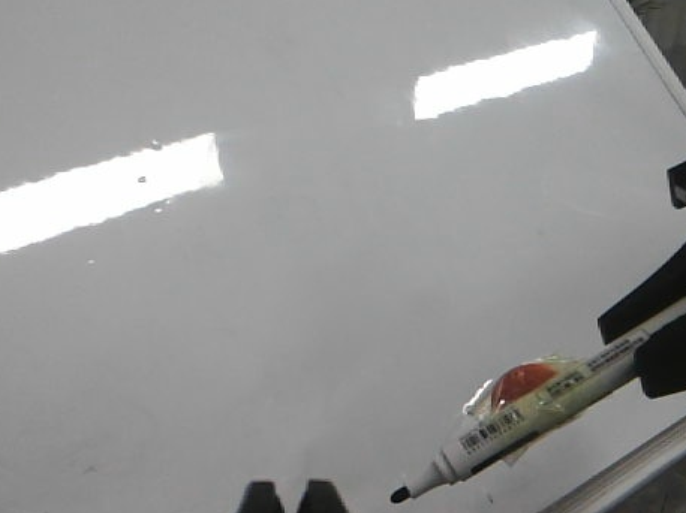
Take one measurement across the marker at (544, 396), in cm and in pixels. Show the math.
Actual size ≈ 2.2 cm
Opposite edges: (531, 373), (560, 425)
Size in the image = √((560 − 531)² + (425 − 373)²) = 60 px
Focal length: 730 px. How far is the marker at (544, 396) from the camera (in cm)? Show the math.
Distance from the camera = focal length × actual size / size in the image = 730 × 2.2 / 60 = 26.8 cm
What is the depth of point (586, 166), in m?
0.520
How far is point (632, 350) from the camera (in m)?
0.263
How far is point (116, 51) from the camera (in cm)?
39.1
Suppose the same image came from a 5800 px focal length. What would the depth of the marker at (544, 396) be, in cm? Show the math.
Distance from the camera = focal length × actual size / size in the image = 5800 × 2.2 / 60 = 212.7 cm
